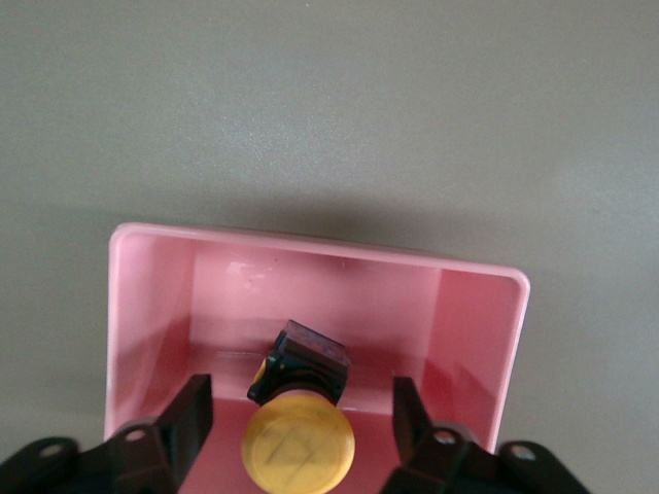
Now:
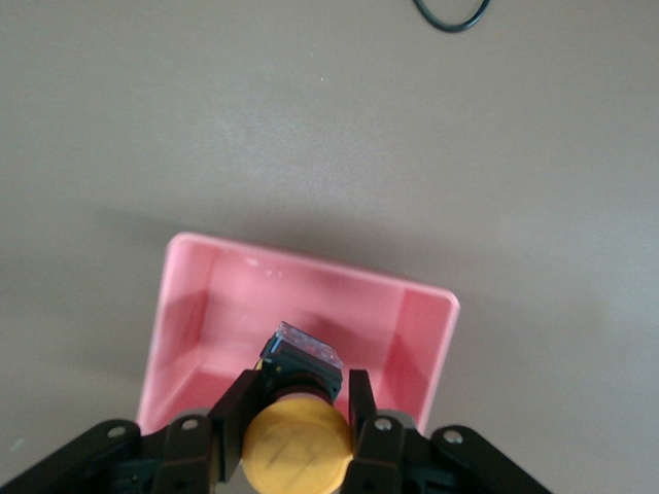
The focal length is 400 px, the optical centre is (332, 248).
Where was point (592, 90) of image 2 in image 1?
out of view
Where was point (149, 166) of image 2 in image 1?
[97, 144]
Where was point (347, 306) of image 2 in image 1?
[369, 299]
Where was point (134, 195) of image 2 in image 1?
[82, 184]
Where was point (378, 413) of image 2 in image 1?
on the gripper
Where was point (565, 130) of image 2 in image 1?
[637, 38]
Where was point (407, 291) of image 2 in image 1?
[446, 273]
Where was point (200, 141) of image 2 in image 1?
[157, 105]
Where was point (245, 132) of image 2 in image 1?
[214, 87]
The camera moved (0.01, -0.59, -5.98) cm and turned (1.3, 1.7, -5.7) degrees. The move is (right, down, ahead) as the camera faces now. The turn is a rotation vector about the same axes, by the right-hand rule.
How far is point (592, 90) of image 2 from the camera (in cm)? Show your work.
Match in image 1: out of view, so can't triangulate
Depth ≈ 26.2 cm
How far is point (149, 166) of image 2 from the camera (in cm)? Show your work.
Match in image 1: (97, 144)
Lens distortion: small
Corrected for the turn = (97, 144) rotated by (-1.3, -1.7, 5.7) degrees = (94, 128)
Parallax in x = 94 − 149 = -55 px
Pixels from centre = 94 − 332 = -238 px
Depth = (focal length × move right − pixels from centre × move ahead) ÷ parallax = (400 × 0.01 − (-238) × (-5.98)) ÷ (-55) = (4 − 1423.24) ÷ (-55) = -1419.24 ÷ (-55) = 25.8 cm
